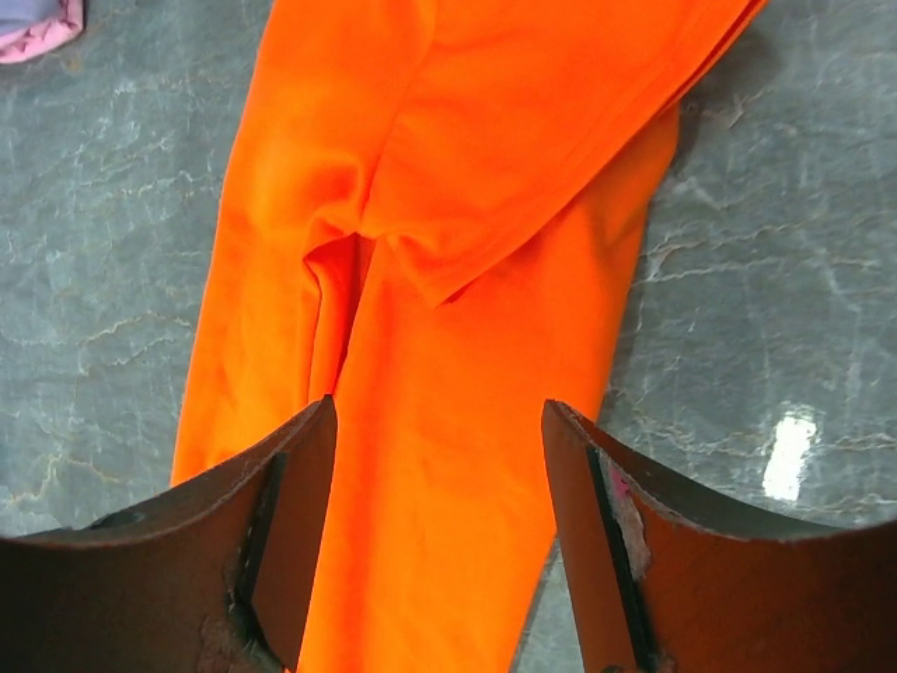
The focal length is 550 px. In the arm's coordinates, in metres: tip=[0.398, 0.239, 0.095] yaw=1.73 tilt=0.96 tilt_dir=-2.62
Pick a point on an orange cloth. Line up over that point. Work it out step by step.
Orange cloth: at (446, 168)
Where the gripper would land: (520, 392)
Error right in the image ~ -0.022 m
Error up in the image ~ 0.083 m
Image right, in the arm's axes = (cos(yaw), sin(yaw)) = (cos(1.73), sin(1.73)) = (-0.159, 0.987)
Image up, in the arm's axes = (-sin(yaw), cos(yaw)) = (-0.987, -0.159)
Move = error right * image right + error up * image up = -0.022 * (-0.159, 0.987) + 0.083 * (-0.987, -0.159) = (-0.078, -0.035) m
Goal = tip + move = (0.398, 0.239) + (-0.078, -0.035) = (0.320, 0.204) m
Distance to move = sqrt((-0.078)**2 + (-0.035)**2) = 0.085 m
Lined up before the move (within 0.02 m)? 0.085 >= 0.02, so no
